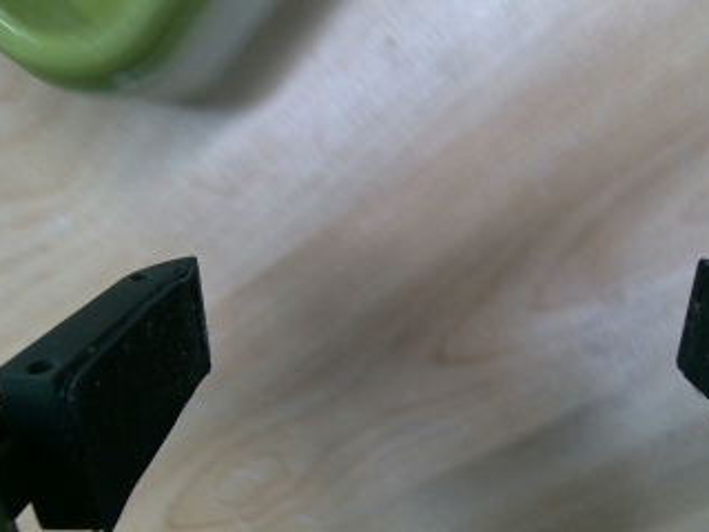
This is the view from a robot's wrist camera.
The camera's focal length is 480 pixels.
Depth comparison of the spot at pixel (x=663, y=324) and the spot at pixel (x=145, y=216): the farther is the spot at pixel (x=145, y=216).
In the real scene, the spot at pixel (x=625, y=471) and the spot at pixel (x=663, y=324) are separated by 4.1 cm, point to point.
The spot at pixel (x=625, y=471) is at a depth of 12.1 cm.
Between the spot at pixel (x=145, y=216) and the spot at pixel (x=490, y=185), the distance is 9.0 cm.
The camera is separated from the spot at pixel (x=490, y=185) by 11.2 cm.
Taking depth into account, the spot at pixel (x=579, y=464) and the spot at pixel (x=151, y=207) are 13.2 cm apart.
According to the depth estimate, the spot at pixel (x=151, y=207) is 13.1 cm from the camera.
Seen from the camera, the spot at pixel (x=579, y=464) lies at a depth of 12.3 cm.
